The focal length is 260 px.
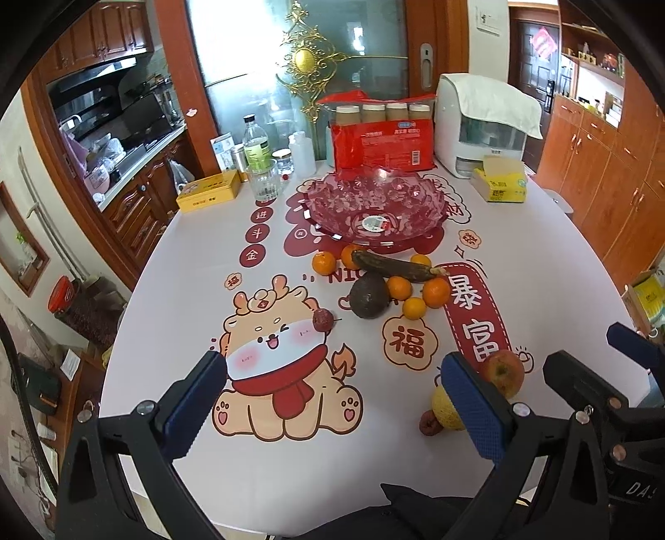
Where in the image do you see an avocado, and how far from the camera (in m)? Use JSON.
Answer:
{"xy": [367, 295], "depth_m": 0.342}

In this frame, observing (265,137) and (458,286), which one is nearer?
(458,286)

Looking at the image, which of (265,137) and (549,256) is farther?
(265,137)

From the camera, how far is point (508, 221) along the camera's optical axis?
484 mm

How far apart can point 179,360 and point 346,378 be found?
271mm

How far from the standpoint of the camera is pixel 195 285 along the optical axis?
1.486ft

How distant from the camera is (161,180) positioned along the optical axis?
4.668ft

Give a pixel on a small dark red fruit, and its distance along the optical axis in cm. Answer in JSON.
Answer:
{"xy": [322, 319], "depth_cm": 35.3}

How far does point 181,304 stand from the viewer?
427mm

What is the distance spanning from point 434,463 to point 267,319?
0.317 m

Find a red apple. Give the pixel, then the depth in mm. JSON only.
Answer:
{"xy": [504, 371], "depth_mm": 242}

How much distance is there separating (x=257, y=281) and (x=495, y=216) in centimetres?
54.1

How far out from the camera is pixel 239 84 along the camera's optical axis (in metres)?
0.545

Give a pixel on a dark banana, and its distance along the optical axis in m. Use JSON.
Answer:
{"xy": [392, 265], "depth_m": 0.386}

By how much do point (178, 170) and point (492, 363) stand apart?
2101mm

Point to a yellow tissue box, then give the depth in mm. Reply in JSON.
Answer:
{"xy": [501, 180], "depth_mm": 500}

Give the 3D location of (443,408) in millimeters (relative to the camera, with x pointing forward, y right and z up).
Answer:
(230, 120, -136)

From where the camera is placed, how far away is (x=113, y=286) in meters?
1.079

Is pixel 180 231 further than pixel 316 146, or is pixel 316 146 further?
pixel 316 146

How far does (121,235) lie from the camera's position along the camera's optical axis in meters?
1.061

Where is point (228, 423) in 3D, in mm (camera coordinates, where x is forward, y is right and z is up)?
(288, -138, -192)

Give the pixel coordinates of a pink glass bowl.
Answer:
(377, 200)

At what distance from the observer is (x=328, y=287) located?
417mm
